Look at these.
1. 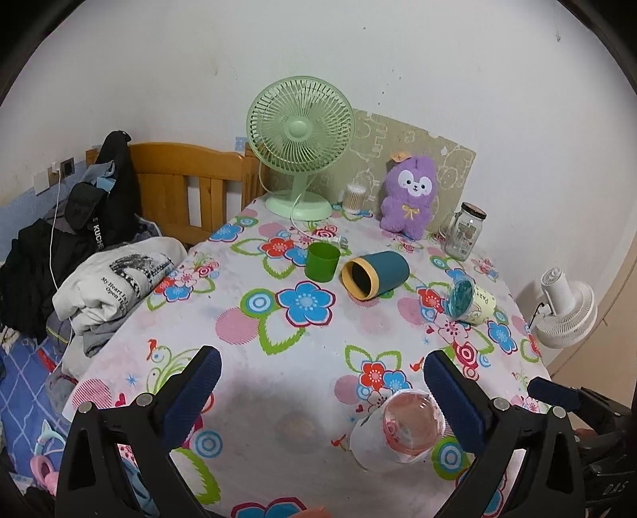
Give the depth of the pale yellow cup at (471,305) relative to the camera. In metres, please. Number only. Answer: 0.336
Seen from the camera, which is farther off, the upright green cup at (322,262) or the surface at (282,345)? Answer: upright green cup at (322,262)
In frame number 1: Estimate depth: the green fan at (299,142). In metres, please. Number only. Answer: 0.420
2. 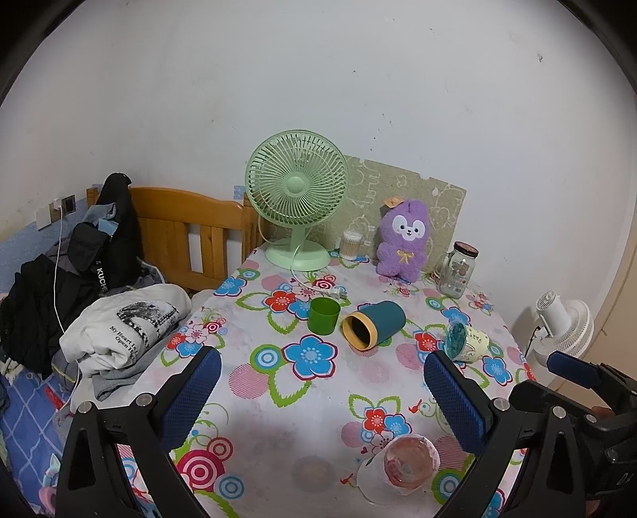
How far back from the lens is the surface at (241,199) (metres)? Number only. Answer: 0.705
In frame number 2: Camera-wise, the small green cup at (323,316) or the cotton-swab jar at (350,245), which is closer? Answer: small green cup
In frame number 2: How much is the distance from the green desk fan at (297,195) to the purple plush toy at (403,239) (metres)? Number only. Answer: 0.302
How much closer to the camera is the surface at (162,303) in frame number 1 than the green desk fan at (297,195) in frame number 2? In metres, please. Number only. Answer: 0.183
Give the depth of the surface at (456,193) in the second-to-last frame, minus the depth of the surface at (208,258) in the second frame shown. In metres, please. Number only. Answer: -0.179
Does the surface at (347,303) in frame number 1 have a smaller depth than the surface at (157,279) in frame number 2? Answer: yes
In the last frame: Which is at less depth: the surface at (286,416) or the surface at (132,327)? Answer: surface at (286,416)
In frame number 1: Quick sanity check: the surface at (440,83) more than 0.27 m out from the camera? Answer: yes
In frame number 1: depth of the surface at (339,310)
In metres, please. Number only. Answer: 0.350
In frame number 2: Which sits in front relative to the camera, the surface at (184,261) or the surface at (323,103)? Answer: surface at (323,103)
